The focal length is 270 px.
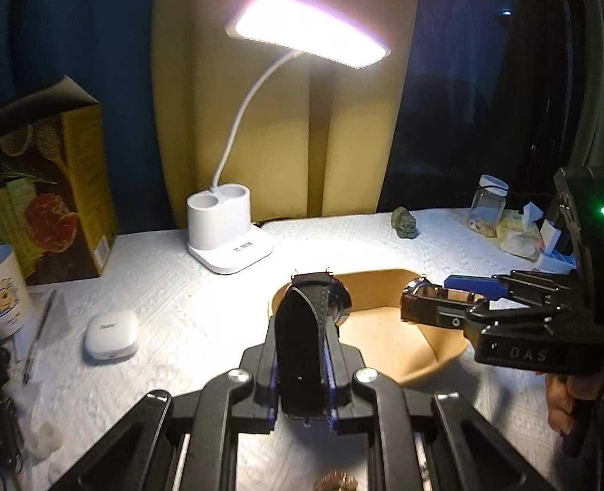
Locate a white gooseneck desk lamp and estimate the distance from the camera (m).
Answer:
(228, 237), 0.344 m

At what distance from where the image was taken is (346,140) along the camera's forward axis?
1.263 ft

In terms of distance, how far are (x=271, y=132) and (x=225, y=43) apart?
0.482ft

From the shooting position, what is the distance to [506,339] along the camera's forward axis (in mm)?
98

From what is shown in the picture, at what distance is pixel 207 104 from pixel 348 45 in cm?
19.6

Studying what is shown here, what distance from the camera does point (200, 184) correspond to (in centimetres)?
36.3

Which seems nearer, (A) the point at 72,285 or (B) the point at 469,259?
(A) the point at 72,285

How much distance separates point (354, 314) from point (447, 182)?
48.4 centimetres

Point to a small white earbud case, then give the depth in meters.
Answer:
(111, 336), 0.188 meters

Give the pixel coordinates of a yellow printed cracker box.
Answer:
(41, 202)

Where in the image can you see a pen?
(35, 341)

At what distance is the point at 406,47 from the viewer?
28.2 centimetres

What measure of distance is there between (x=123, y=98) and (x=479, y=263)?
0.61 m

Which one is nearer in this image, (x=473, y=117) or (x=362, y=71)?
(x=362, y=71)

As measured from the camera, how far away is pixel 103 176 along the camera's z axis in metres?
0.30

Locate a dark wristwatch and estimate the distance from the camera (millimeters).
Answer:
(302, 341), 87 millimeters

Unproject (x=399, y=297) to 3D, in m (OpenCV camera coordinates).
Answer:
(0.105, 0.055, 0.271)

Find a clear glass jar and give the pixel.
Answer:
(487,206)

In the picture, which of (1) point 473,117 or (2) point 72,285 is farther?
(1) point 473,117

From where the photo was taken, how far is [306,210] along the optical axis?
1.513 ft

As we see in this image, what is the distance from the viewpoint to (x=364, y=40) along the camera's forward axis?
0.537 feet

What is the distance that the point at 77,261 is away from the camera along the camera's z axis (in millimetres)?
248

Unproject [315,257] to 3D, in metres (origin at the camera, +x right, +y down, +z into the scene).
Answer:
(0.018, 0.017, 0.359)
